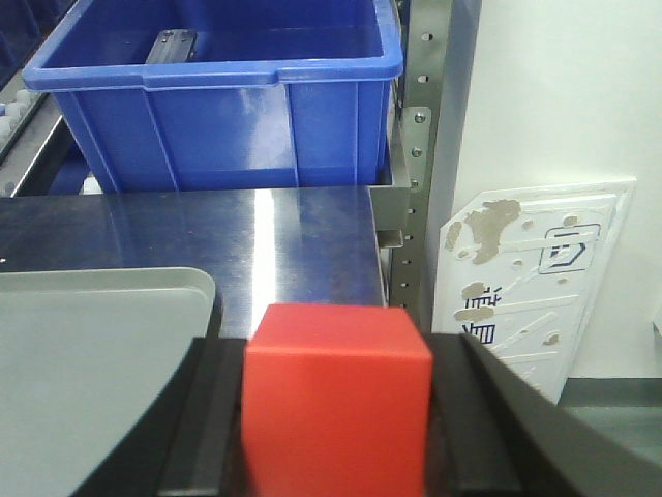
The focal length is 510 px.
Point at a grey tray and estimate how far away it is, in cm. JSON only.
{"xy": [95, 341], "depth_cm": 39.7}
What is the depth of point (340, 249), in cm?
47.9
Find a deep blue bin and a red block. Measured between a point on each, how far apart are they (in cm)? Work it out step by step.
Deep blue bin: at (279, 100), depth ≈ 49.5 cm
Red block: at (336, 396), depth ≈ 8.8 cm
Difference across the image ≈ 16.2 cm
Depth difference = 49.5 - 8.8 = 40.7 cm
Straight-line distance = sqrt(difference across the image^2 + depth difference^2) = sqrt(16.2^2 + 40.7^2) = 43.8 cm
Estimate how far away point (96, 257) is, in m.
0.483
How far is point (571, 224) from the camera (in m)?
0.878
